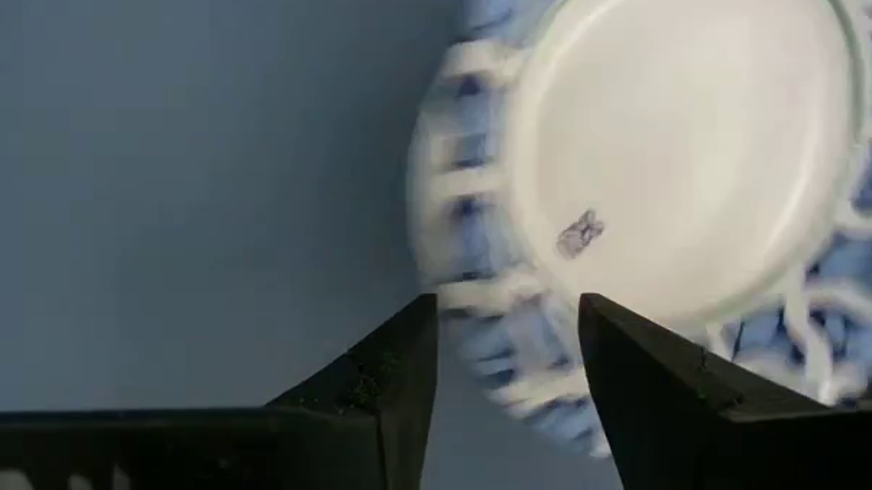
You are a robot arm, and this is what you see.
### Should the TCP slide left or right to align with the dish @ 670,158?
right

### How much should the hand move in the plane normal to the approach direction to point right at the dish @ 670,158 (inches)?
right: 1.9 inches and up: 1.2 inches

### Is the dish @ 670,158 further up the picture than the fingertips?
yes

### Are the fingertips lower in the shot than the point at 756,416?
no

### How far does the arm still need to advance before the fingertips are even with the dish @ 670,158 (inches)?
roughly 1.4 inches

